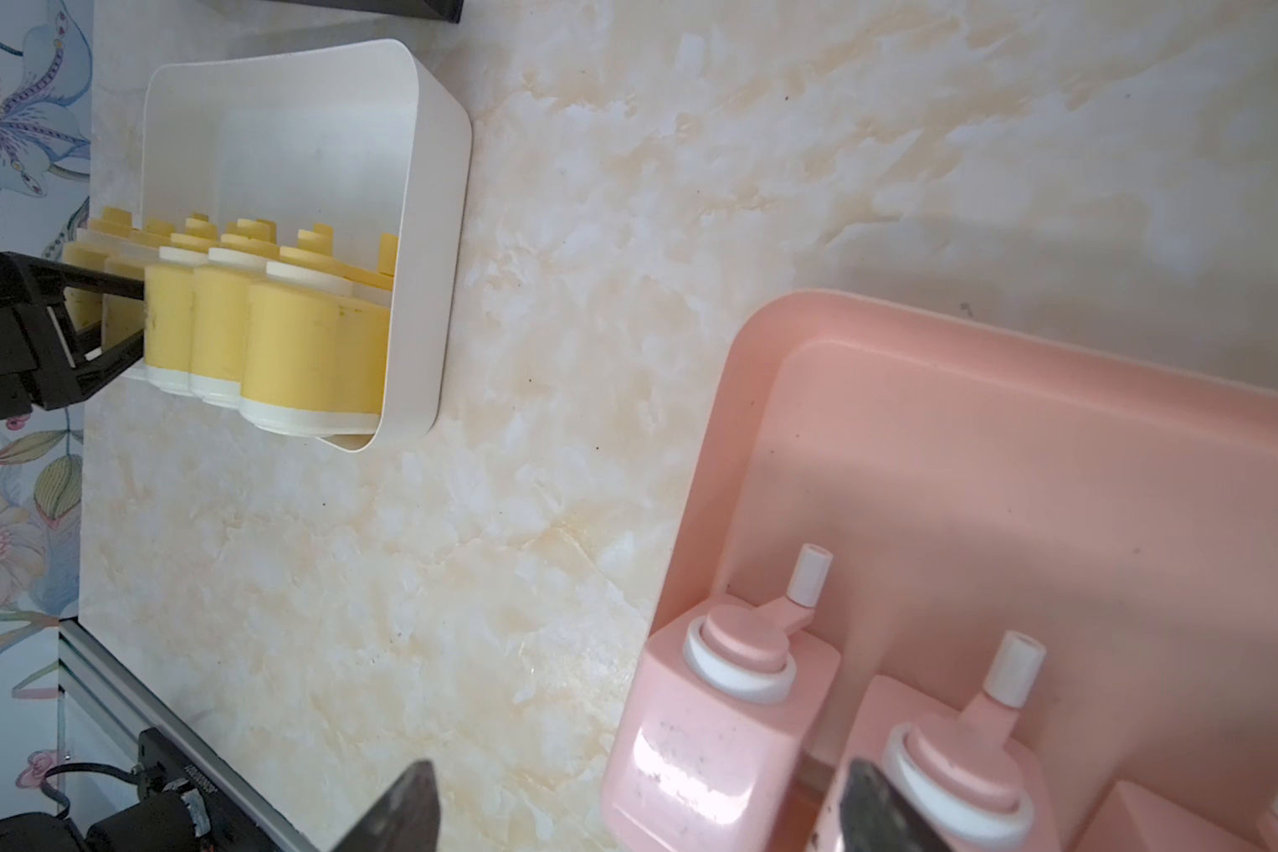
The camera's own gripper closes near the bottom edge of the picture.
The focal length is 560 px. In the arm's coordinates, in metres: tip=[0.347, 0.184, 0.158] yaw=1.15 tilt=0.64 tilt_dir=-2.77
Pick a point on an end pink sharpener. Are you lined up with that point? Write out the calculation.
End pink sharpener: at (732, 674)
Spot straight below the gripper: (766, 660)
Offset right in the picture ≈ -0.008 m
Offset up in the picture ≈ -0.002 m
Picture right, in the arm's axes = (cos(yaw), sin(yaw)) = (cos(1.15), sin(1.15)) = (0.408, 0.913)
Picture up, in the arm's axes = (-sin(yaw), cos(yaw)) = (-0.913, 0.408)
Move = offset right × picture right + offset up × picture up = -0.008 × (0.408, 0.913) + (-0.002) × (-0.913, 0.408) = (-0.001, -0.008) m
Goal = tip + move = (0.347, 0.184) + (-0.001, -0.008) = (0.346, 0.176) m
Distance to move = √((-0.001)² + (-0.008)²) = 0.008 m
Lined up (within 0.02 m)? 0.008 < 0.02, so yes
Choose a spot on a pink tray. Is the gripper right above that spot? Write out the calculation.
Pink tray: at (1212, 535)
Spot straight below the gripper: (766, 660)
Offset right in the picture ≈ 0.115 m
Offset up in the picture ≈ 0.035 m
Picture right, in the arm's axes = (cos(yaw), sin(yaw)) = (cos(1.15), sin(1.15)) = (0.408, 0.913)
Picture up, in the arm's axes = (-sin(yaw), cos(yaw)) = (-0.913, 0.408)
Move = offset right × picture right + offset up × picture up = 0.115 × (0.408, 0.913) + 0.035 × (-0.913, 0.408) = (0.015, 0.119) m
Goal = tip + move = (0.347, 0.184) + (0.015, 0.119) = (0.362, 0.303) m
Distance to move = √(0.015² + 0.119²) = 0.120 m
Lined up (within 0.02 m)? 0.120 ≥ 0.02, so no
